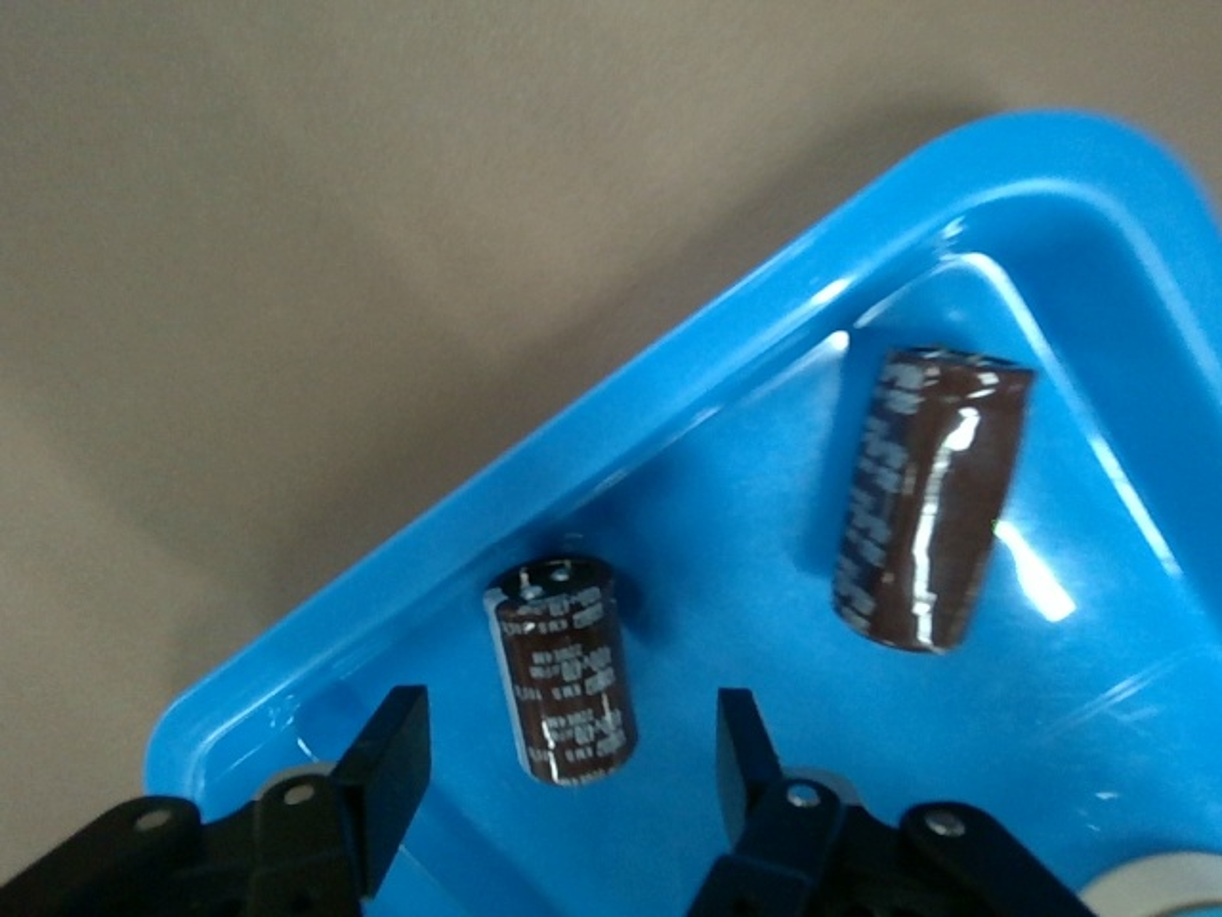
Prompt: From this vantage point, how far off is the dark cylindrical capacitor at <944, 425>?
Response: 14.2 cm.

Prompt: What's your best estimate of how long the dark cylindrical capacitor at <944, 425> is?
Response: 6.3 cm.

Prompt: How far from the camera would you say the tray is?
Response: 14.3 cm.

